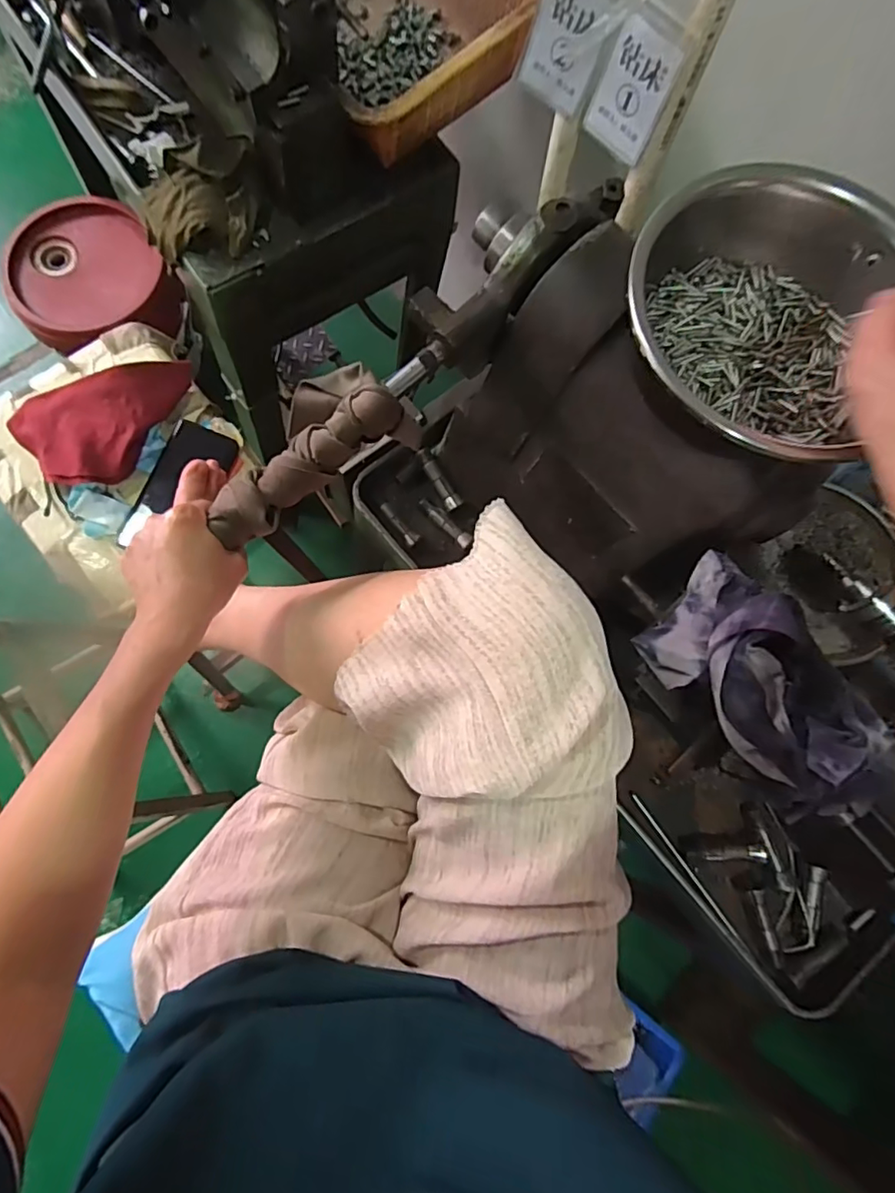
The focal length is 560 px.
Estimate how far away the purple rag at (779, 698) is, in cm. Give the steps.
Edges: (683, 592), (882, 793)
Real size ≈ 18.9 cm
Apparent size = sqrt((882 - 683)^2 + (793 - 592)^2) = 283 px
Distance from the camera = focal length * real size / apparent size = 560 * 18.9 / 283 = 37.4 cm
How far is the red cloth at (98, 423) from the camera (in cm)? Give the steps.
Edges: (12, 436), (192, 368)
Real size ≈ 21.4 cm
Apparent size = sqrt((192 - 12)^2 + (436 - 368)^2) = 192 px
Distance from the camera = focal length * real size / apparent size = 560 * 21.4 / 192 = 62.4 cm
